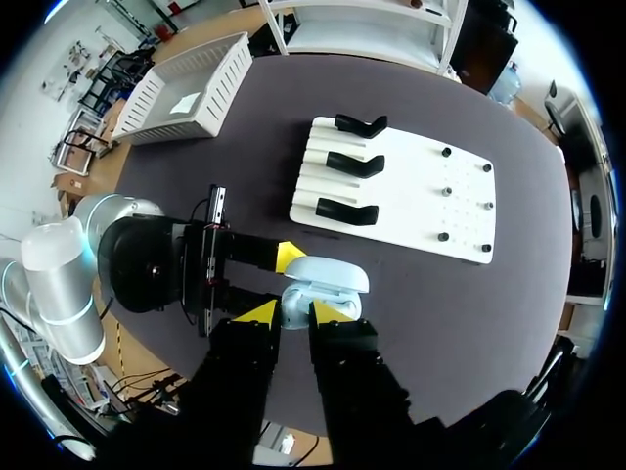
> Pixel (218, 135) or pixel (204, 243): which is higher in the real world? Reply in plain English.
Pixel (204, 243) is higher.
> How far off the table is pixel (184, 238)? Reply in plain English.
Its height is 5.0 inches.
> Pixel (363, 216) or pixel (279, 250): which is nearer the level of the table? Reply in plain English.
It's pixel (363, 216).
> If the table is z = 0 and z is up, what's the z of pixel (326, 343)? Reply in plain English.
It's 7.0 inches up.
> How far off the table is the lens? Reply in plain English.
The camera is at 10.1 inches.
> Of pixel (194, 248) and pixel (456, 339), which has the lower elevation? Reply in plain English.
Pixel (456, 339) is lower.
